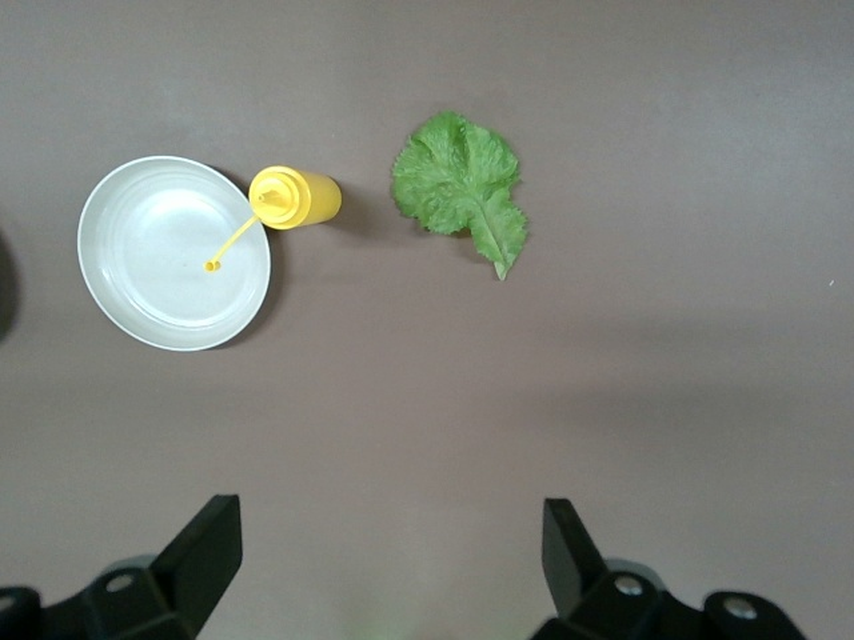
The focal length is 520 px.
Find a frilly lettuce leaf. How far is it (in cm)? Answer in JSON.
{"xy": [455, 174], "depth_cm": 51.0}
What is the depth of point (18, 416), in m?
0.596
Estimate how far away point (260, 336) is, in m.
0.565
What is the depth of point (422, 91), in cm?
50.5
